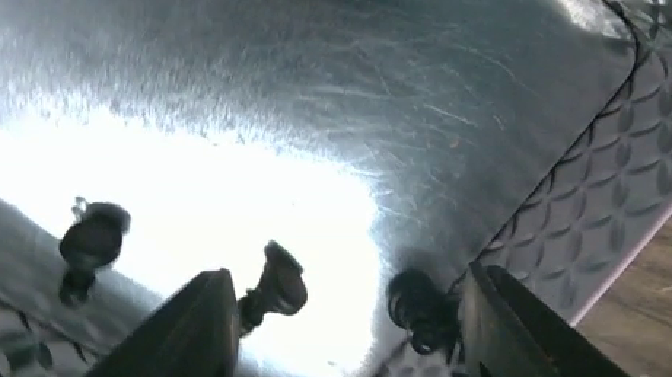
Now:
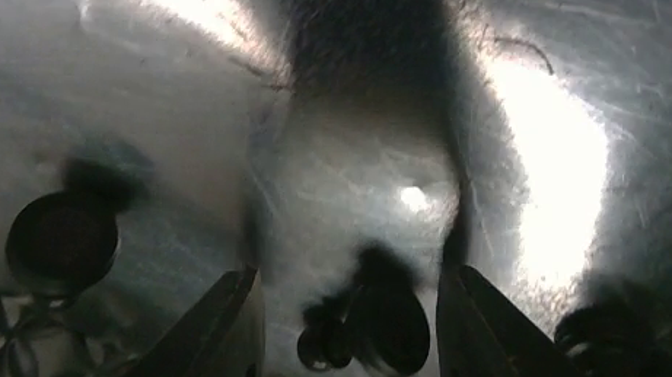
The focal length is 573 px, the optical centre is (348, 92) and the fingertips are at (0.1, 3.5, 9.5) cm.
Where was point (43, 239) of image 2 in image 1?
[84, 236]
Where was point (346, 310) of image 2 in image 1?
[259, 285]
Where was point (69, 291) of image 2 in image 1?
[97, 262]
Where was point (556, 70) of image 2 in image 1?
[350, 123]
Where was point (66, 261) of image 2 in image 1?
[96, 247]
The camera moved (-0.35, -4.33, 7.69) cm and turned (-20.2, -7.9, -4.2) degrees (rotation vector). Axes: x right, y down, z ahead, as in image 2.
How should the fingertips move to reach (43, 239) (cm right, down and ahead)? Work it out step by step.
Match in image 1: (84, 236)
Lens distortion: small
With the camera's turn undone = (84, 236) rotated by (20.2, 7.9, 4.2) degrees = (177, 13)
Parallax in y = 13 − 239 = -226 px
Pixels from centre = 13 − 92 = -79 px
Depth = (focal length × move down − pixels from centre × move ahead) / parallax = (573 × (-4.33) − (-79) × 7.69) / (-226) = (-2481.09 − (-607.51)) / (-226) = -1873.58 / (-226) = 8.3 cm
Right of the camera = (x − centre x) × depth / focal length = (43 − 348) × 8.3 / 573 = -4.4 cm
Down from the camera = (y − centre y) × depth / focal length = (239 − 92) × 8.3 / 573 = 2.1 cm
Offset = (right, down, depth) − fingertips = (-4.4, 2.1, 8.3) − (0.1, 3.5, 9.5) = (-4.5, -1.4, -1.2) cm
Would closing now pinch that exact spot? maybe
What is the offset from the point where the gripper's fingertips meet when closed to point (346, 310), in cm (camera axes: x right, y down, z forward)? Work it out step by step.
Match in image 1: (259, 285)
Lens distortion: small
With the camera's turn undone = (259, 285) rotated by (20.2, 7.9, 4.2) degrees = (336, 71)
Parallax in y = 71 − 310 = -239 px
Pixels from centre = 71 − 92 = -21 px
Depth = (focal length × move down − pixels from centre × move ahead) / parallax = (573 × (-4.33) − (-21) × 7.69) / (-239) = (-2481.09 − (-161.49)) / (-239) = -2319.6 / (-239) = 9.7 cm
Right of the camera = (x − centre x) × depth / focal length = (346 − 348) × 9.7 / 573 = 0.0 cm
Down from the camera = (y − centre y) × depth / focal length = (310 − 92) × 9.7 / 573 = 3.7 cm
Offset = (right, down, depth) − fingertips = (0.0, 3.7, 9.7) − (0.1, 3.5, 9.5) = (-0.1, 0.2, 0.2) cm
Would closing now pinch that exact spot? yes
